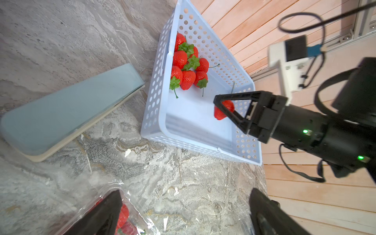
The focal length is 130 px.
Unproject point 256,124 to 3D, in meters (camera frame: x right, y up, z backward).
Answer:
(0.106, -0.006, -0.195)

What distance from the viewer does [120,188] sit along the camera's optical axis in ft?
0.61

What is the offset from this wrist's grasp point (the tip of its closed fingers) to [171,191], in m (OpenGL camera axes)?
(-0.024, -0.073, -0.149)

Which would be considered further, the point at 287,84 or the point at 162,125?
the point at 287,84

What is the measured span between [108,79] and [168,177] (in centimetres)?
18.0

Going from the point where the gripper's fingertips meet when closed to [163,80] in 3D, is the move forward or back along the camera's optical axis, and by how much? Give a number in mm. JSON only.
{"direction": "forward", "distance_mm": 77}

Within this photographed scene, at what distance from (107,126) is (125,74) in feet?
0.25

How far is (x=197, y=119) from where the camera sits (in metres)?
0.33

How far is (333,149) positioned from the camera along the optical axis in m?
0.16

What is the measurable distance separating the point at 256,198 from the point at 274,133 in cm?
14.2

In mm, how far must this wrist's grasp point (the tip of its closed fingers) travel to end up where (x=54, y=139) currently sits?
111

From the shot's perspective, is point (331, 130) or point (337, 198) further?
point (337, 198)

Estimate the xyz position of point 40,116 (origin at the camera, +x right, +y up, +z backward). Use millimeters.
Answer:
(-113, 3, -103)

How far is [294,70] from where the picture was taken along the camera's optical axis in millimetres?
186

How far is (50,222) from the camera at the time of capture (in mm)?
137

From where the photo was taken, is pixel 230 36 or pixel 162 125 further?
pixel 230 36

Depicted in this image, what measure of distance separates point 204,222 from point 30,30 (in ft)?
1.32

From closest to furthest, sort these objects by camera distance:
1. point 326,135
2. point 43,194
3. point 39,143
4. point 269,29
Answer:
1. point 39,143
2. point 43,194
3. point 326,135
4. point 269,29

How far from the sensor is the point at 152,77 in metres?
0.25

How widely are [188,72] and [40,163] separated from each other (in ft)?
0.84

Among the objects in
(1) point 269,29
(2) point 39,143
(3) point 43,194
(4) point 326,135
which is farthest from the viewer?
(1) point 269,29

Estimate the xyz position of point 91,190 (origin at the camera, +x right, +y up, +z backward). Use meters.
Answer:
(-0.117, -0.083, -0.165)

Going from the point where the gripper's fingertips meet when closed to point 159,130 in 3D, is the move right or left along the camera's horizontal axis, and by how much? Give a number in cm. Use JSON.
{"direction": "left", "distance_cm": 3.2}

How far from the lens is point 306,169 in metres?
0.56

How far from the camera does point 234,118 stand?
0.22m

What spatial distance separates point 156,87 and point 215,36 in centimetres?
19.5

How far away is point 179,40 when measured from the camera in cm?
28.1
